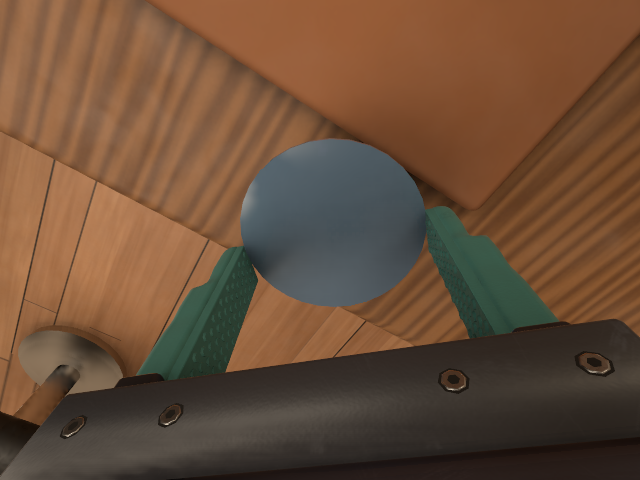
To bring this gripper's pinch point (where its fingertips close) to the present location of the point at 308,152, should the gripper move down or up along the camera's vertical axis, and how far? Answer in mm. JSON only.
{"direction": "up", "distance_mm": 37}

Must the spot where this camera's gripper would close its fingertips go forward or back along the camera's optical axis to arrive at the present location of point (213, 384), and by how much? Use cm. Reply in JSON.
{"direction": "back", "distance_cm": 8.6}

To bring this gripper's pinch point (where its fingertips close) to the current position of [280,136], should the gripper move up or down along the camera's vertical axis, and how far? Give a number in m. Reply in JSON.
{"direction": "up", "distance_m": 0.060}

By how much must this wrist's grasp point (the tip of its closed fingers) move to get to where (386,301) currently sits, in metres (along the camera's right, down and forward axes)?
(0.039, 0.040, 0.085)

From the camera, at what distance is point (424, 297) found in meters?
0.23

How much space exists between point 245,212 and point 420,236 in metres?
0.07

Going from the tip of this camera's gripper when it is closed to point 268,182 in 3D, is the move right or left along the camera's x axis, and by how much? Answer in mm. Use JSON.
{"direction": "left", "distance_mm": 28}

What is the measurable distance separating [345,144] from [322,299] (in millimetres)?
74

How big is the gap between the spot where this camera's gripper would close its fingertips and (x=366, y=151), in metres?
0.04

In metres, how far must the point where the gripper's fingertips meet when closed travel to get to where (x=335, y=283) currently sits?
0.02

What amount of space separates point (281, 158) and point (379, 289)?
75mm

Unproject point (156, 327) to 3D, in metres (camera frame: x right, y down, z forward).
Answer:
(-0.657, 0.351, 1.369)

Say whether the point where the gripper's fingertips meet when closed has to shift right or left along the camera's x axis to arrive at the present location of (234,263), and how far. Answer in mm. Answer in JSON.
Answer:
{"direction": "left", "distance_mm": 42}

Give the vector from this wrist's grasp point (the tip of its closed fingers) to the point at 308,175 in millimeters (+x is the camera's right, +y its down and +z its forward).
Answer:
(-12, -29, -17)

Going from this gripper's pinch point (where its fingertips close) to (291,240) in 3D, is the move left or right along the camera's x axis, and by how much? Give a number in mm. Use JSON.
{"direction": "left", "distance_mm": 20}

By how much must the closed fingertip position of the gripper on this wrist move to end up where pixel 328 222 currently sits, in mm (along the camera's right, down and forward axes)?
(-3, -11, -7)

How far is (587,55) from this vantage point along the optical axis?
0.503ft

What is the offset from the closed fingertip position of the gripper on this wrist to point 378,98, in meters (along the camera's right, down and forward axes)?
(0.021, -0.072, 0.013)

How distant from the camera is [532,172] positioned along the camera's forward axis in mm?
191

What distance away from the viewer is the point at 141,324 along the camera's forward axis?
1365 millimetres
